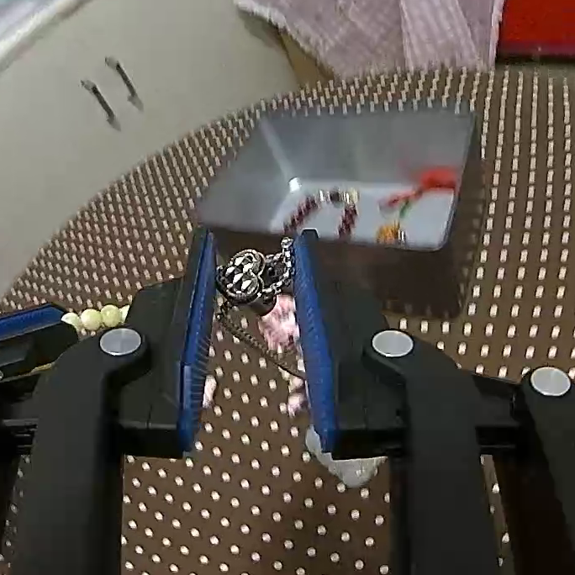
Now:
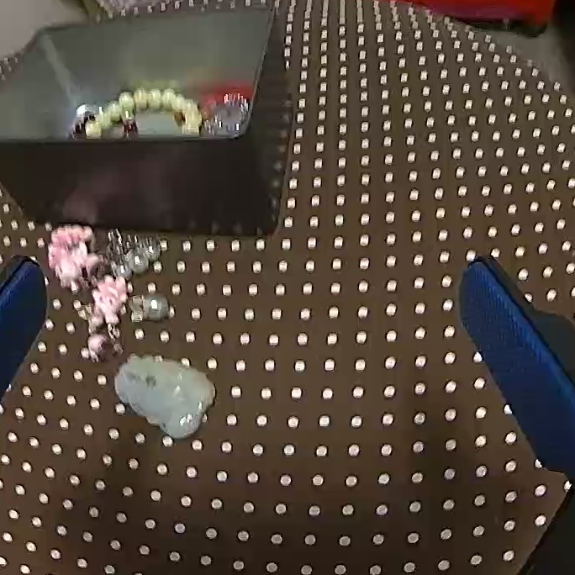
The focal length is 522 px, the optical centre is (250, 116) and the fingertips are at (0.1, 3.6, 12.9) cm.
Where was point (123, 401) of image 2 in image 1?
[310, 451]
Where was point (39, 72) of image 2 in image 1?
[256, 156]
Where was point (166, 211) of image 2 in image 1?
[366, 290]
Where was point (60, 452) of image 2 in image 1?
[248, 487]
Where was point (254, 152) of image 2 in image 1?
[450, 253]
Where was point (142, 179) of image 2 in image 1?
[348, 264]
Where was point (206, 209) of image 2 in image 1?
[401, 292]
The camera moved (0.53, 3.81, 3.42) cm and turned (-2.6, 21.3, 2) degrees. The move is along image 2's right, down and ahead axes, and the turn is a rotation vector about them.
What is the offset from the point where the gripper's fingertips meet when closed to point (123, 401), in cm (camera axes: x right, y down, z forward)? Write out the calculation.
Match in image 1: (310, 451)
Lens distortion: too large to triangulate
Estimated depth ≈ 18.6 cm
Right of the camera ≈ -5.2 cm
Down from the camera ≈ 11.7 cm
Offset = (right, down, depth) - fingertips = (-5.2, 11.7, 18.6) - (0.1, 3.6, 12.9) = (-5.3, 8.1, 5.7) cm
If I closed now, would that point be between the fingertips? no
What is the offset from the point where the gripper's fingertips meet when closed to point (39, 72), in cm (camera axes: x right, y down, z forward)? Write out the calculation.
Match in image 1: (256, 156)
Lens distortion: large, but it mostly cancels out here
Without the rotation = (256, 156) rotated by (2.6, -21.3, -2) degrees = (55, 137)
Parallax in y = 137 - 72 = 65 px
Pixels from centre = 137 - 116 = 21 px
Depth = (focal length × move down - pixels from centre × move ahead) / parallax = (522 × 3.81 - 21 × 3.42) / 65 = (1988.82 - 71.82) / 65 = 1917 / 65 = 29.5 cm
Right of the camera ≈ -12.7 cm
Down from the camera ≈ -2.7 cm
Offset = (right, down, depth) - fingertips = (-12.7, -2.7, 29.5) - (0.1, 3.6, 12.9) = (-12.8, -6.3, 16.6) cm
If I closed now, would that point be between the fingertips? no
